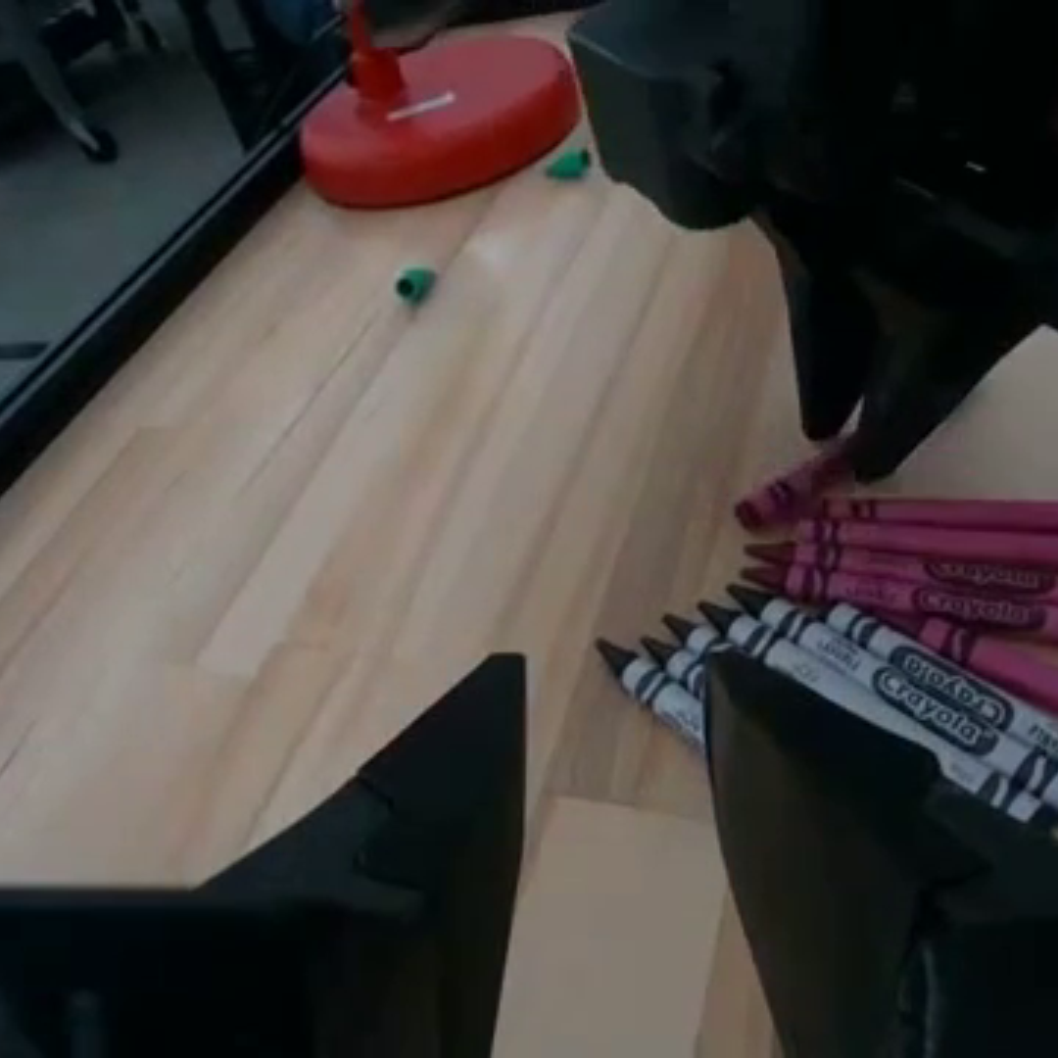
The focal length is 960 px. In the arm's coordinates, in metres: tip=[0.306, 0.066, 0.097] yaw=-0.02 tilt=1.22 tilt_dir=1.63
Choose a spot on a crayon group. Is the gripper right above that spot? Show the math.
Crayon group: pixel (938, 636)
Where the gripper would land: (721, 1049)
Error right in the picture ≈ 0.061 m
Error up in the picture ≈ 0.080 m
Picture right, in the arm's axes = (cos(yaw), sin(yaw)) = (cos(-0.02), sin(-0.02)) = (1.000, -0.020)
Picture up, in the arm's axes = (-sin(yaw), cos(yaw)) = (0.020, 1.000)
Move = error right × picture right + error up × picture up = 0.061 × (1.000, -0.020) + 0.080 × (0.020, 1.000) = (0.063, 0.079) m
Target = tip + move = (0.306, 0.066) + (0.063, 0.079) = (0.369, 0.145) m
Length of the move = √(0.063² + 0.079²) = 0.101 m
Lined up (within 0.02 m)? 0.101 ≥ 0.02, so no
